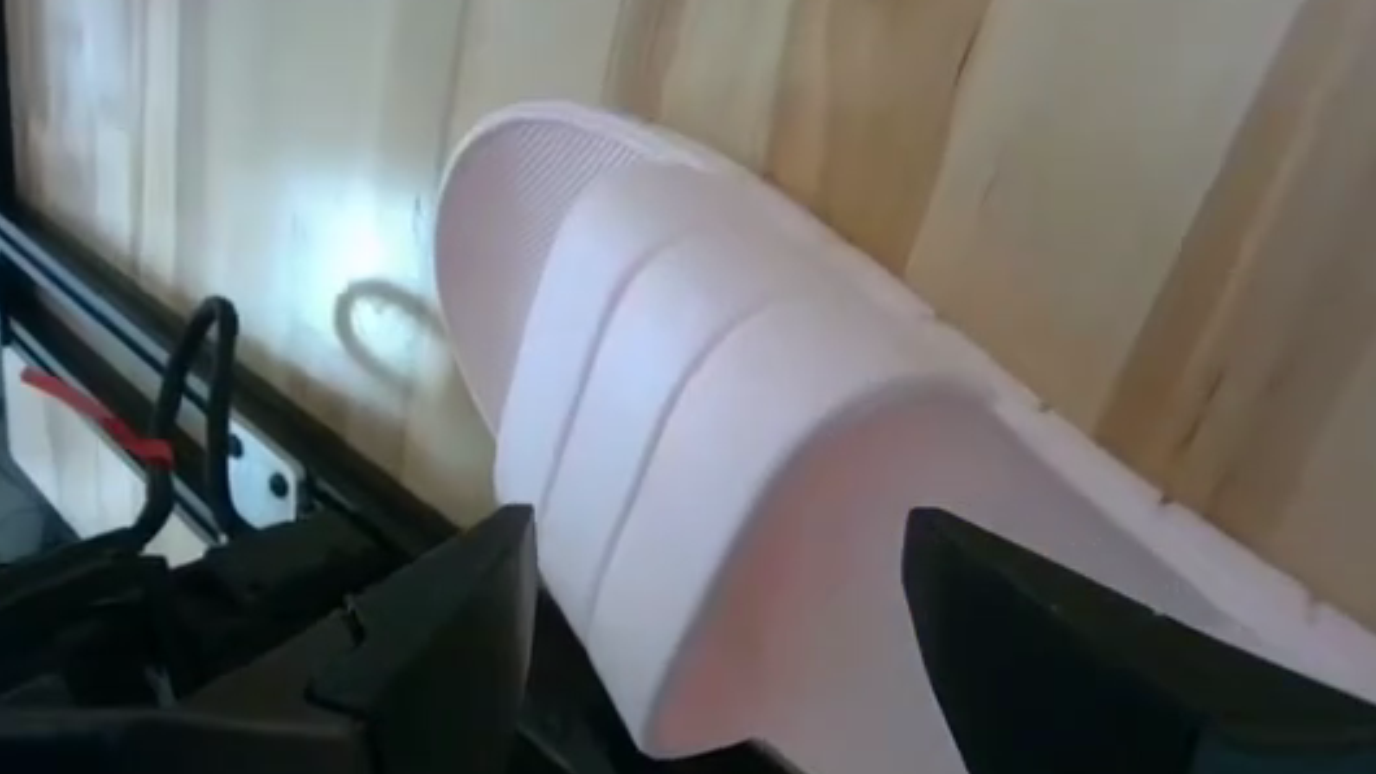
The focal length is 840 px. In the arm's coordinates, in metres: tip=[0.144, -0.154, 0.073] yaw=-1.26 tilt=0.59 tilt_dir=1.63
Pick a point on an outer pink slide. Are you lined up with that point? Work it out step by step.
Outer pink slide: at (738, 401)
Spot straight below the gripper: (804, 487)
Gap right in the image ≈ -0.013 m
Gap up in the image ≈ 0.013 m
Image right, in the arm's axes = (cos(yaw), sin(yaw)) = (cos(-1.26), sin(-1.26)) = (0.306, -0.952)
Image up, in the arm's axes = (-sin(yaw), cos(yaw)) = (0.952, 0.306)
Move = gap right × image right + gap up × image up = -0.013 × (0.306, -0.952) + 0.013 × (0.952, 0.306) = (0.008, 0.016) m
Goal = tip + move = (0.144, -0.154) + (0.008, 0.016) = (0.152, -0.138) m
Length of the move = √(0.008² + 0.016²) = 0.018 m
Lined up (within 0.02 m)? 0.018 < 0.02, so yes
